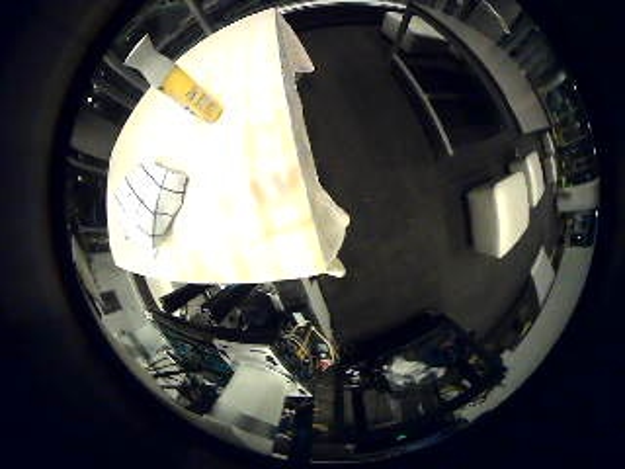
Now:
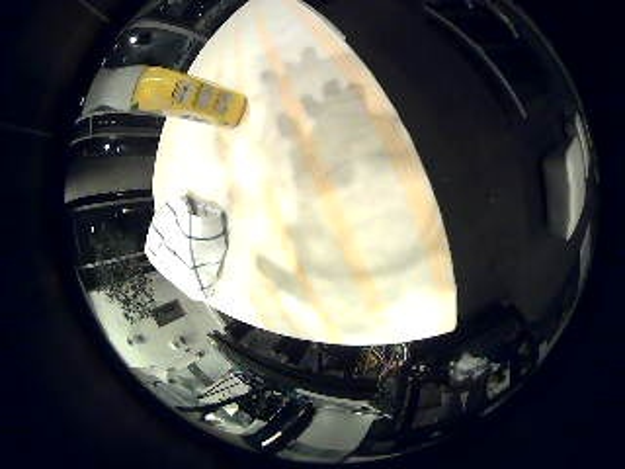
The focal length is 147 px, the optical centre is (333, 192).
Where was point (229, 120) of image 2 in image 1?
[210, 119]
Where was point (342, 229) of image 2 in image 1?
[257, 189]
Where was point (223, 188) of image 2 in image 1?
[191, 162]
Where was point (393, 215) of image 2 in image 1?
[282, 183]
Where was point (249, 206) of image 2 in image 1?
[207, 174]
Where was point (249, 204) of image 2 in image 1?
[208, 173]
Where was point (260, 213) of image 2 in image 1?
[214, 179]
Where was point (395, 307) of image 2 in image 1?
[282, 242]
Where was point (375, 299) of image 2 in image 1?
[270, 235]
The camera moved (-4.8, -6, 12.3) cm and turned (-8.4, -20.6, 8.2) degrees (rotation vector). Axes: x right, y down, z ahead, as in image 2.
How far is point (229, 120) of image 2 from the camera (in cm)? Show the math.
In image 1: (210, 119)
Lens distortion: too large to triangulate
Estimated depth ≈ 14.6 cm
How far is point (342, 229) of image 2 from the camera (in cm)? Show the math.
In image 1: (257, 189)
Lens distortion: small
Without the rotation = (257, 189) rotated by (8.4, 20.6, -8.2) degrees = (314, 175)
Shift in y = 175 - 229 = -54 px
Pixels from centre = 175 - 192 = -17 px
Depth = (focal length * move down - pixels from centre * move ahead) / shift = (147 * (-6) - (-17) * 12.3) / (-54) = (-882 - (-209.1)) / (-54) = -672.9 / (-54) = 12.5 cm
